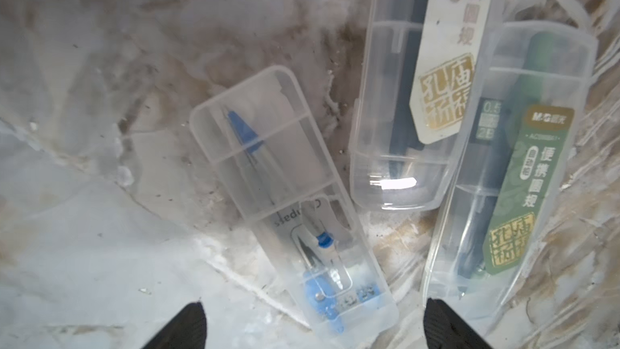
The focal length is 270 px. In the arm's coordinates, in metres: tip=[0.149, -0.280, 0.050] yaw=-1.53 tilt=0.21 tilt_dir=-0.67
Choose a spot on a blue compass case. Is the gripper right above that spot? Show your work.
Blue compass case: pixel (287, 199)
Where the gripper would land: (306, 244)
Gap right in the picture ≈ -0.008 m
Gap up in the picture ≈ 0.023 m
Picture right, in the arm's axes = (cos(yaw), sin(yaw)) = (cos(-1.53), sin(-1.53)) = (0.041, -0.999)
Picture up, in the arm's axes = (-sin(yaw), cos(yaw)) = (0.999, 0.041)
Move = gap right × picture right + gap up × picture up = -0.008 × (0.041, -0.999) + 0.023 × (0.999, 0.041) = (0.023, 0.009) m
Target = tip + move = (0.149, -0.280) + (0.023, 0.009) = (0.172, -0.271) m
Distance to move = √(0.023² + 0.009²) = 0.025 m
Lined up (within 0.02 m)? 0.025 ≥ 0.02, so no
